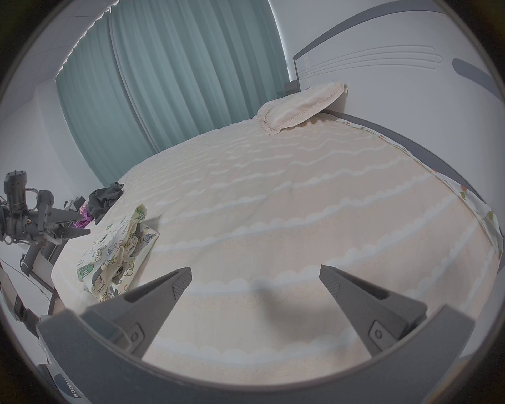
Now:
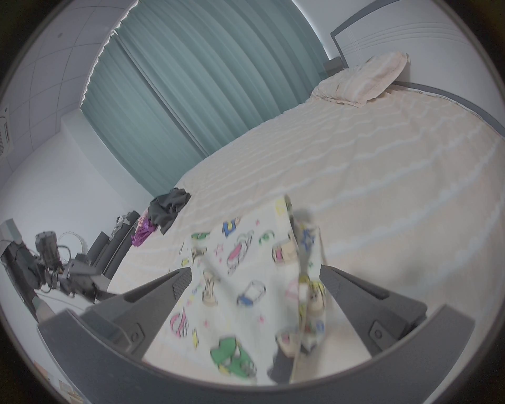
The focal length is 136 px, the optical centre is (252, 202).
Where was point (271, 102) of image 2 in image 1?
[225, 112]
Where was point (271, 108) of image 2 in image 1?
[224, 117]
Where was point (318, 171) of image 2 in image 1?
[186, 192]
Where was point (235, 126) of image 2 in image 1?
[188, 129]
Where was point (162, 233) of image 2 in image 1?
[95, 223]
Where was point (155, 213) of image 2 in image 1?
[91, 206]
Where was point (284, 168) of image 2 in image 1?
[176, 184]
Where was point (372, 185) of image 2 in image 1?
[200, 211]
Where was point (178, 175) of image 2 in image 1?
[127, 168]
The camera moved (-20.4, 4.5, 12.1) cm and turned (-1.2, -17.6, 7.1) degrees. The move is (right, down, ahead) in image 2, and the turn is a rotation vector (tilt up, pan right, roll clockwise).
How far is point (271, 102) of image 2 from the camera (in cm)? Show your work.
In image 1: (225, 112)
Lens distortion: too large to triangulate
Depth ≈ 118.4 cm
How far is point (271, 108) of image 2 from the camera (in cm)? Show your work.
In image 1: (224, 117)
Lens distortion: too large to triangulate
Depth ≈ 122.5 cm
